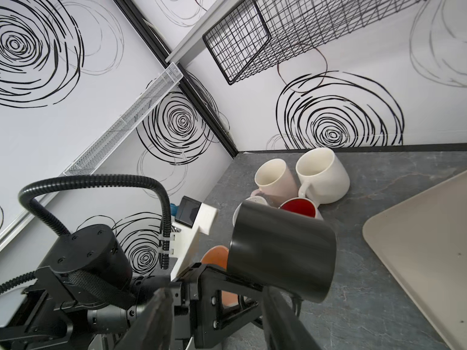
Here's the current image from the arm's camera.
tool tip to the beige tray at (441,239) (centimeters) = 38.9
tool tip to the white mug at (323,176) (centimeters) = 38.5
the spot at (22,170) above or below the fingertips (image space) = above
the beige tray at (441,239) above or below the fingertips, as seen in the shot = above
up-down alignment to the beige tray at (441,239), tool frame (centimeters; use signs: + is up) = -11.8
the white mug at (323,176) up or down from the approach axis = down
